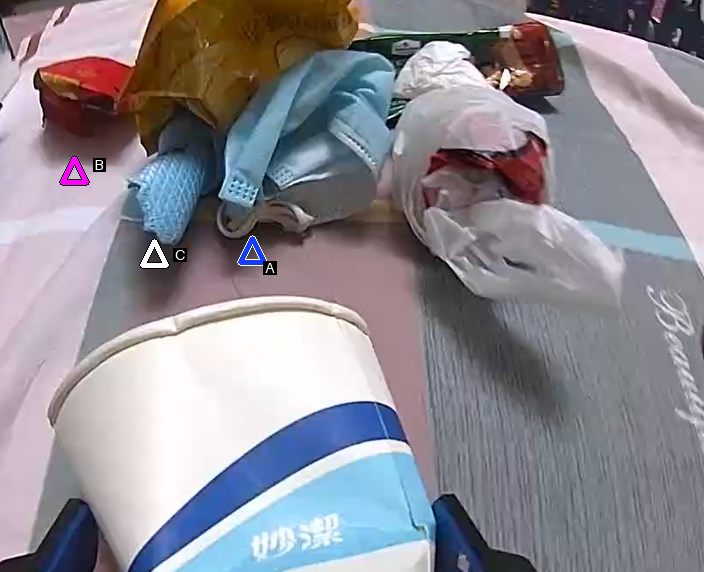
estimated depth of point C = 8.1 inches
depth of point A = 8.2 inches
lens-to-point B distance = 9.5 inches
